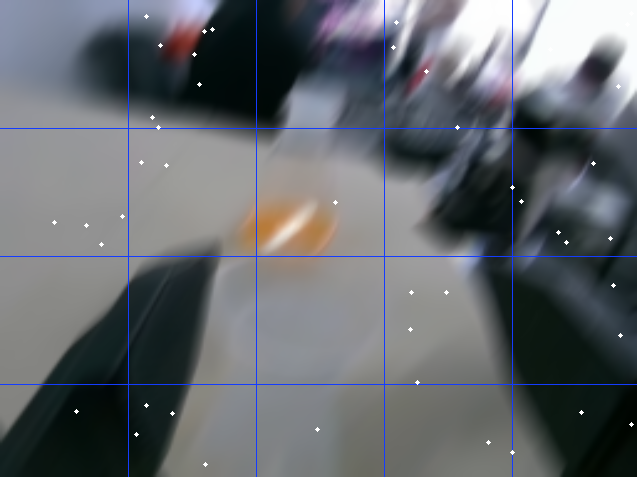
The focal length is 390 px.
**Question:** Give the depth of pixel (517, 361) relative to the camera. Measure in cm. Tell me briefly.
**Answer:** Close to 8 centimeters.

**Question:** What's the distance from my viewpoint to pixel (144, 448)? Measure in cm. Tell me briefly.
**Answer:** Its depth is about 6 centimeters.

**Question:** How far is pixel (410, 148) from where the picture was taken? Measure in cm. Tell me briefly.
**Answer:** It's 32 centimeters away.

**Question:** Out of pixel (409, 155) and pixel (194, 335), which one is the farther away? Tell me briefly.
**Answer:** My answer is pixel (409, 155).

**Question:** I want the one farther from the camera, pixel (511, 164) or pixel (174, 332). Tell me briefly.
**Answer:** Pixel (511, 164) is further away.

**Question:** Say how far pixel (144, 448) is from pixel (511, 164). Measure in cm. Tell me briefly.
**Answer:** roughly 29 centimeters

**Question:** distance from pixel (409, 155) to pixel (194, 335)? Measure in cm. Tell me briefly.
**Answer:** Roughly 27 centimeters.

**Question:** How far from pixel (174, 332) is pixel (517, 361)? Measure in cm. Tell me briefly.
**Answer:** Close to 7 centimeters.

